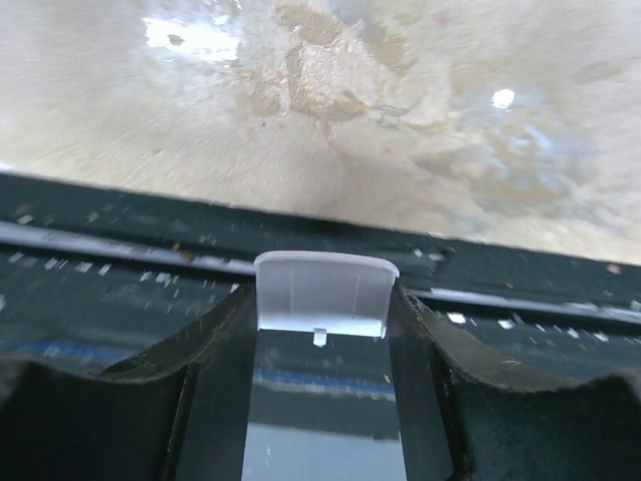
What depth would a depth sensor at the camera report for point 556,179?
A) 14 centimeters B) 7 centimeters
A)
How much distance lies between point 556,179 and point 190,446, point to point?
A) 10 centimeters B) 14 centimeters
B)
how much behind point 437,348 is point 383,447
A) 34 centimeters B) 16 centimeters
B)
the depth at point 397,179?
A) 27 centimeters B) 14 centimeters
B)
